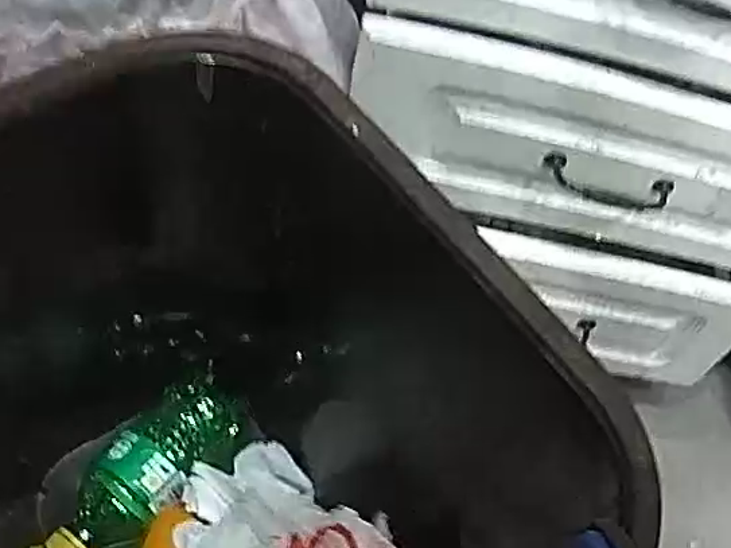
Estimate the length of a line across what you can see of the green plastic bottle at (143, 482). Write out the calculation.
Real span ≈ 5.2 cm
Edge pixels: (109, 441), (163, 505)
Apparent span = √((163 − 109)² + (505 − 441)²) = 84 px
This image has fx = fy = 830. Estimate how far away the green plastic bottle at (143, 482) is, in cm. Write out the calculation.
Depth = focal length × real span / apparent span = 830 × 5.2 / 84 = 51.4 cm
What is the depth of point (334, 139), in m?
0.33
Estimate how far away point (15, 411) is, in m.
0.46
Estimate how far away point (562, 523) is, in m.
0.30
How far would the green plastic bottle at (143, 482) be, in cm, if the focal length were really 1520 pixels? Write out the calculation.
Depth = focal length × real span / apparent span = 1520 × 5.2 / 84 = 94.1 cm
